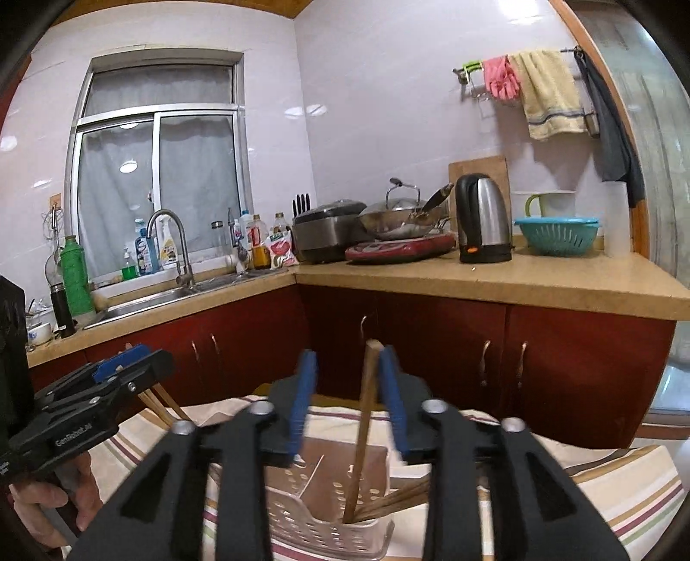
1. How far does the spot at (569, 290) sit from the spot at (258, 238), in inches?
48.5in
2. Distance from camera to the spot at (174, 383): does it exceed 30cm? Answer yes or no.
yes
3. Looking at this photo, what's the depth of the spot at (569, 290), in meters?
0.319m
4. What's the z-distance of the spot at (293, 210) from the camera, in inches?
49.9in
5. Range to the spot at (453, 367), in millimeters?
540mm
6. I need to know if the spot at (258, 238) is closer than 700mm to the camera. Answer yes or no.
no
